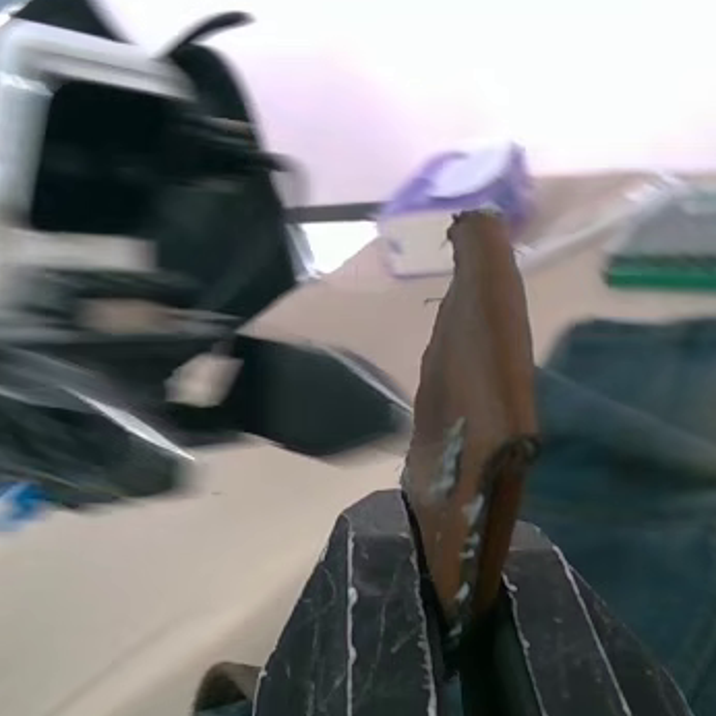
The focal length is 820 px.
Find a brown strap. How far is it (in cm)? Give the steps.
Location: (474, 421)
Edges: (446, 612), (506, 228)
Size in pixels = √((506 − 446)² + (612 − 228)²) = 389 px
Real size ≈ 3.4 cm
Distance from the camera = focal length × real size / size in pixels = 820 × 3.4 / 389 = 7.2 cm
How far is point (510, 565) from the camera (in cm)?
7.4
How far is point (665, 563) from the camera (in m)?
0.330
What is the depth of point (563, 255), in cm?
62.6
